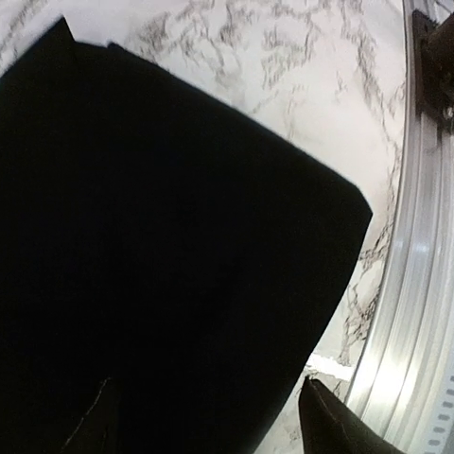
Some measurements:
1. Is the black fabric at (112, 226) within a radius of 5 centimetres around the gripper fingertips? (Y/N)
N
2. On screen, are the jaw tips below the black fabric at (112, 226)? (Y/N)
Y
